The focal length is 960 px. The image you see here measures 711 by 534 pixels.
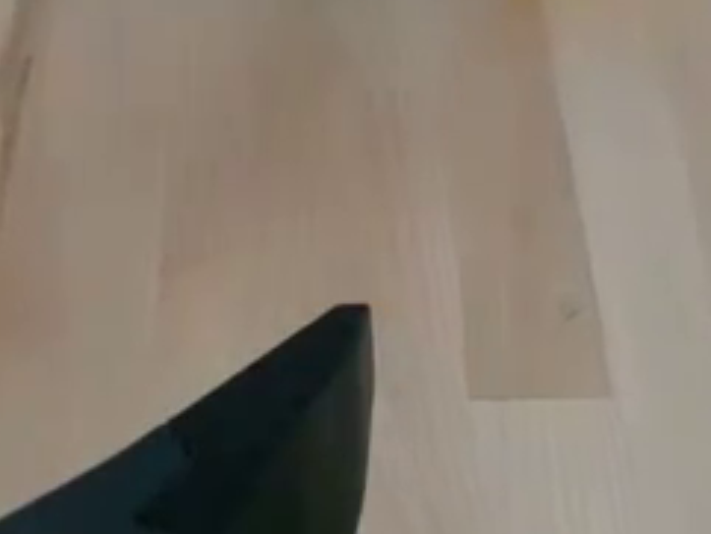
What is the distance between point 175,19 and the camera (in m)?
0.343

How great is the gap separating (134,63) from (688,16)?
22.9 cm

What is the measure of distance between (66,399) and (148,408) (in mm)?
22

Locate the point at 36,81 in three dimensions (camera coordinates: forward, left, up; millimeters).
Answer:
(321, 103, 61)

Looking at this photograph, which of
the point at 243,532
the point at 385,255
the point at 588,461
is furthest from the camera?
the point at 385,255

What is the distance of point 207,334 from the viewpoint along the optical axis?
0.288m

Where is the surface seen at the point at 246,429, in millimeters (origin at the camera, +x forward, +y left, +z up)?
(76, 8, -12)

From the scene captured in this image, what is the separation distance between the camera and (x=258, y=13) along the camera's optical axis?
0.351 m

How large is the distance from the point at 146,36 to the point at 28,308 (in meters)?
0.108

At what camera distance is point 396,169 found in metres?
0.327

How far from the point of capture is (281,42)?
13.63 inches

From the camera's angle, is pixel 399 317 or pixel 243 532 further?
pixel 399 317

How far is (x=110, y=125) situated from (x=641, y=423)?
7.63 inches

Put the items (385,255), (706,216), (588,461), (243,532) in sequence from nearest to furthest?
(243,532)
(588,461)
(385,255)
(706,216)

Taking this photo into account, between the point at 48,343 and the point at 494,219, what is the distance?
14.3cm

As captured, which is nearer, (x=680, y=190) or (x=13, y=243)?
(x=13, y=243)

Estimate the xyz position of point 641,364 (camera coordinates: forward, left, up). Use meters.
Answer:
(0.305, -0.093, -0.031)

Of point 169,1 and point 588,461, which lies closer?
point 588,461

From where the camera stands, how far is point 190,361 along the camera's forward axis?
283 mm

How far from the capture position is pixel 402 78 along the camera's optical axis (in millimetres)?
348

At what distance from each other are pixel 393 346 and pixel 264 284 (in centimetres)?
4.4

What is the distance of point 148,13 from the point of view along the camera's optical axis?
34.3 cm

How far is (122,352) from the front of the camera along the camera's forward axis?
281 millimetres
